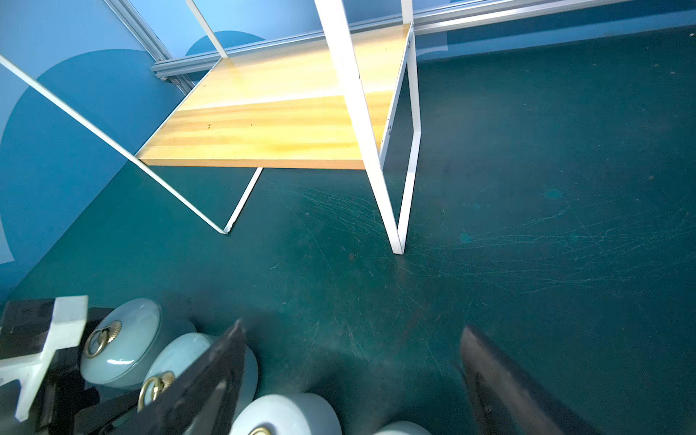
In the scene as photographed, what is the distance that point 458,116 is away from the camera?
410 mm

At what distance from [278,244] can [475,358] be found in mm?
326

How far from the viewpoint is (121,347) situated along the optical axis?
247mm

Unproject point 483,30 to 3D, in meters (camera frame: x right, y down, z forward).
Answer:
(0.255, -0.310, 0.457)

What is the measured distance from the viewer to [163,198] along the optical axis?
0.52m

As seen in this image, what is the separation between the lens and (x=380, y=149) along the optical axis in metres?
0.19

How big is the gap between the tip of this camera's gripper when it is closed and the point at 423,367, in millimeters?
195

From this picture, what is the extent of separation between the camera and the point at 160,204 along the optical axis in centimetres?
50.5

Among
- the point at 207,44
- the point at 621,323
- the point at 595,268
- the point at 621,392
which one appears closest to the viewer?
the point at 621,392

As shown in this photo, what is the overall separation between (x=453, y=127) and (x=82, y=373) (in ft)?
1.78

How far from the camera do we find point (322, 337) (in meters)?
0.29

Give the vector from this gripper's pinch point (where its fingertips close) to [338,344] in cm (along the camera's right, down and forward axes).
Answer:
(-1.1, 9.4, 18.2)

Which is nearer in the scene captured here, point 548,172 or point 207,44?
point 548,172

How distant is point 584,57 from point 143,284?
2.662 ft

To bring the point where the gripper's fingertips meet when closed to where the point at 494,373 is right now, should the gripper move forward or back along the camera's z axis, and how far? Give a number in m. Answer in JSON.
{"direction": "back", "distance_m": 0.022}

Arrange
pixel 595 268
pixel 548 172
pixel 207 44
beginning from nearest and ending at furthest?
pixel 595 268
pixel 548 172
pixel 207 44

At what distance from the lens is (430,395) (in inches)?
9.13

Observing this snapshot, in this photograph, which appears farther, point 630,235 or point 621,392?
point 630,235

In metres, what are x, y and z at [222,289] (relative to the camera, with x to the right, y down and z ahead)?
(-0.183, 0.111, 0.357)

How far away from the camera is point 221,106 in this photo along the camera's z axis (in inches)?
11.35

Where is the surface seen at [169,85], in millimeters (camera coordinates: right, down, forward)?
(-560, -359, 764)

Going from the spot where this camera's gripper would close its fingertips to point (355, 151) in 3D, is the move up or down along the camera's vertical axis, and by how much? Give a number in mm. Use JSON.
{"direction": "up", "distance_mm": 92}

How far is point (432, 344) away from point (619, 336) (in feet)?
0.53

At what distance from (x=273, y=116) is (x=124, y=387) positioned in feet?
1.00

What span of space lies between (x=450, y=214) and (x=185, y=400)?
1.038 feet

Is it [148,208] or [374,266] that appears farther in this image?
[148,208]

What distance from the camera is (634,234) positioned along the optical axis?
0.840 feet
